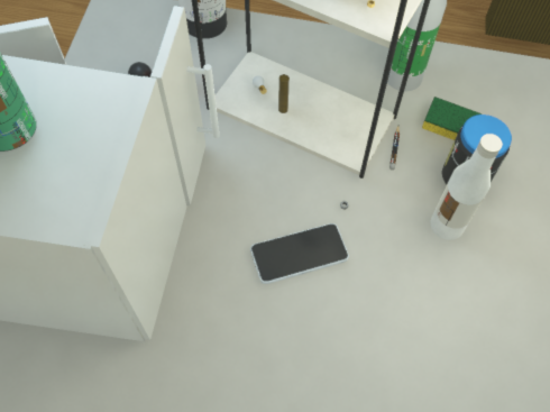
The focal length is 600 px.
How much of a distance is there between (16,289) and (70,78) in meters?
0.273

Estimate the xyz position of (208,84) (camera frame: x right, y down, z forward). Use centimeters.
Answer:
(-9.5, -17.5, 90.0)

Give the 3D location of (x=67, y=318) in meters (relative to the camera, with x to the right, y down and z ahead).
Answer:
(-0.289, 0.158, 0.862)

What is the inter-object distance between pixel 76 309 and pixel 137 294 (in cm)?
8.6

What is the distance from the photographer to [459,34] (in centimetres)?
225.8

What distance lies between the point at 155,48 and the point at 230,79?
0.550 ft

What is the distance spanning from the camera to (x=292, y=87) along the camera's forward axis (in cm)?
115.1

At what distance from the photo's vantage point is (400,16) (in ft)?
2.468

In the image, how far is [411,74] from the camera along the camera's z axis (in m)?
1.127

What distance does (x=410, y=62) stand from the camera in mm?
1004

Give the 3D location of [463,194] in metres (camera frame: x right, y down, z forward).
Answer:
(0.282, -0.017, 0.884)

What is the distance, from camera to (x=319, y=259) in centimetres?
96.8

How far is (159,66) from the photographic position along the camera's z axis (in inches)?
30.55

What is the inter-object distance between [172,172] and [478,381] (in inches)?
21.84

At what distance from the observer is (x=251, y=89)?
3.760ft

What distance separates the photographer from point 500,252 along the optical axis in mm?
987
